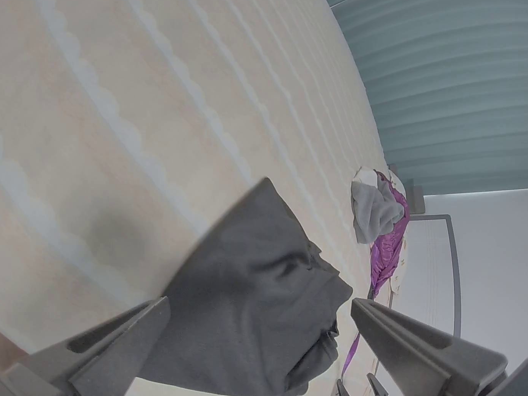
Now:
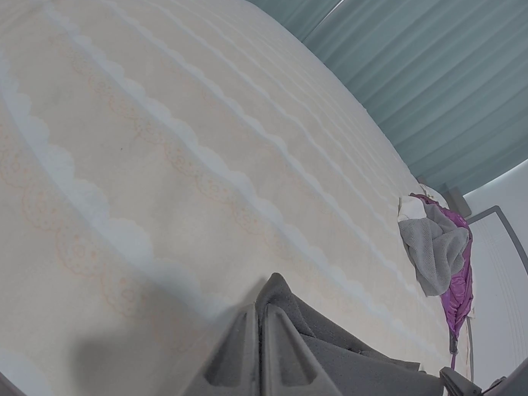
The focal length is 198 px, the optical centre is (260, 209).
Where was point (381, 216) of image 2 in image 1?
[340, 169]
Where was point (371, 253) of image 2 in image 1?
[324, 185]
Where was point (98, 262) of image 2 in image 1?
[199, 125]
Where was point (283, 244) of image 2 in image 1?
[276, 151]
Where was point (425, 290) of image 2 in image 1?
[358, 236]
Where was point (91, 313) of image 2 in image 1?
[194, 147]
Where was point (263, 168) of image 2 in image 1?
[275, 108]
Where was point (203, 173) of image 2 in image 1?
[247, 99]
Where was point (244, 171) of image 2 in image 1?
[265, 106]
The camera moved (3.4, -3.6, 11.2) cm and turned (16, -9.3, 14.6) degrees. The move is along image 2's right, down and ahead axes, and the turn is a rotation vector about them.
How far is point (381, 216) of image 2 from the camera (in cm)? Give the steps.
Same point in image 1: (340, 169)
Lens distortion: too large to triangulate
Estimated depth ≈ 29.2 cm
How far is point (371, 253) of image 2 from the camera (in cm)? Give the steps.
Same point in image 1: (324, 185)
Lens distortion: too large to triangulate
Estimated depth ≈ 21.5 cm
